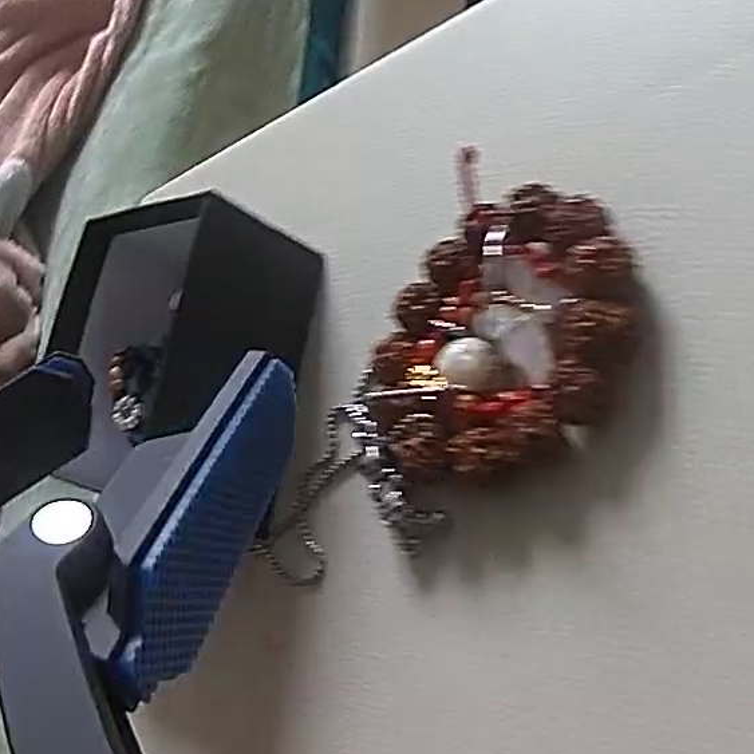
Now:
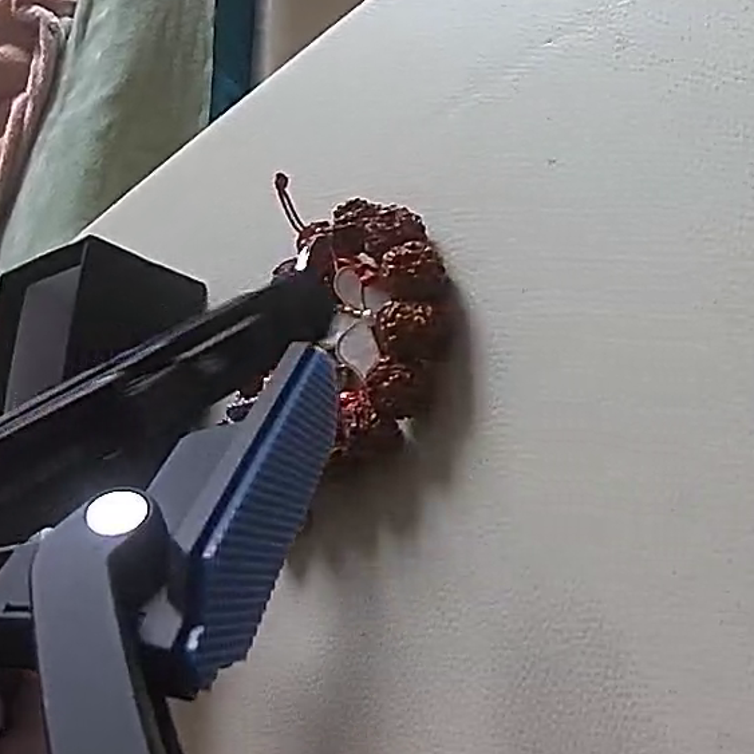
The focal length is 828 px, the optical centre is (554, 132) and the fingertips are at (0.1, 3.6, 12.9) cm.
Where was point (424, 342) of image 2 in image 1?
[611, 346]
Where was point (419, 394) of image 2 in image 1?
[599, 401]
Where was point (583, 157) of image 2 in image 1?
out of view
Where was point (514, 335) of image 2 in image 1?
[716, 346]
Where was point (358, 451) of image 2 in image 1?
[519, 458]
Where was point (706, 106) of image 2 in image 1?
out of view
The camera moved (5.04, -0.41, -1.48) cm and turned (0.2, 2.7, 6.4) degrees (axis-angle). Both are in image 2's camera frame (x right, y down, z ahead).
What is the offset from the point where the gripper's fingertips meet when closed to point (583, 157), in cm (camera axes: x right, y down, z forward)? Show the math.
Match in image 1: out of view, so can't triangulate
Estimated depth ≈ 23.9 cm
Right of the camera = (x - centre x) * depth / focal length = (583 - 554) * 23.9 / 828 = 0.8 cm
Down from the camera = (y - centre y) * depth / focal length = (157 - 132) * 23.9 / 828 = 0.7 cm
Offset = (right, down, depth) - fingertips = (0.8, 0.7, 23.9) - (0.1, 3.6, 12.9) = (0.7, -2.9, 11.0) cm
Between the fingers? no
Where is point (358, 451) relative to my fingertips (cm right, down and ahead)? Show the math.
Match in image 1: (519, 458)
Lens distortion: too large to triangulate
Estimated depth ≈ 23.3 cm
Right of the camera ≈ -6.0 cm
Down from the camera ≈ 9.7 cm
Offset = (right, down, depth) - fingertips = (-6.0, 9.7, 23.3) - (0.1, 3.6, 12.9) = (-6.1, 6.1, 10.4) cm
Between the fingers? no
